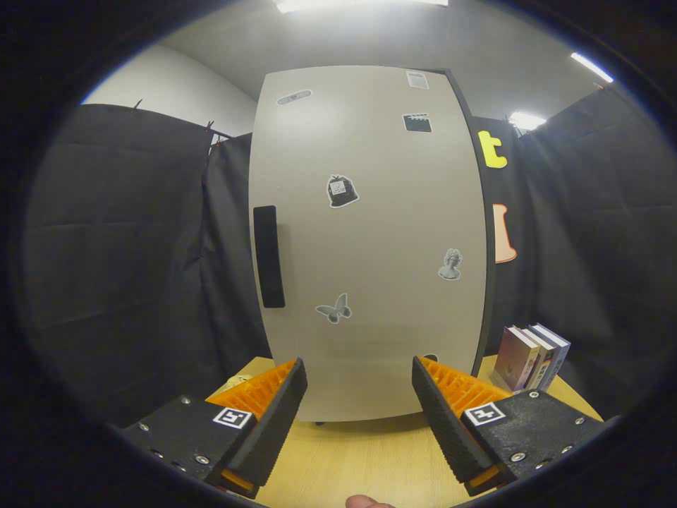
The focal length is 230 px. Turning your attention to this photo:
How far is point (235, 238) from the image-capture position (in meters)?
0.994

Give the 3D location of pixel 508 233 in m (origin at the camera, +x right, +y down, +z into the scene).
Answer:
(0.738, -0.115, 0.810)

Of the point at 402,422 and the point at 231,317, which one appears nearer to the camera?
the point at 402,422

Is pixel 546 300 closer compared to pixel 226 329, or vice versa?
pixel 546 300

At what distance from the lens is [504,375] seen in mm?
435

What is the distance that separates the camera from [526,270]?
779mm

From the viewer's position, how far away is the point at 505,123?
2.720 feet

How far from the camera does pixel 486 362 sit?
590 millimetres

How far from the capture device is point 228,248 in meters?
0.990

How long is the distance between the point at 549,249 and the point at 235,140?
1642 millimetres

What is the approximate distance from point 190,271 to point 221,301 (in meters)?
0.221

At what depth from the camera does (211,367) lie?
871mm

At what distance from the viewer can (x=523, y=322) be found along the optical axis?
30.02 inches

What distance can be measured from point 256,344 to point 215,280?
392mm

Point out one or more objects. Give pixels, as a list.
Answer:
- tall pale cabinet (371,240)
- dark handle (269,255)
- butterfly (334,310)
- wooden counter (363,458)

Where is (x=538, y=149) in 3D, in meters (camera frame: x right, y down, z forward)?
(0.939, -0.611, 0.681)

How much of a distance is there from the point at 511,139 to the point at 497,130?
0.095 metres
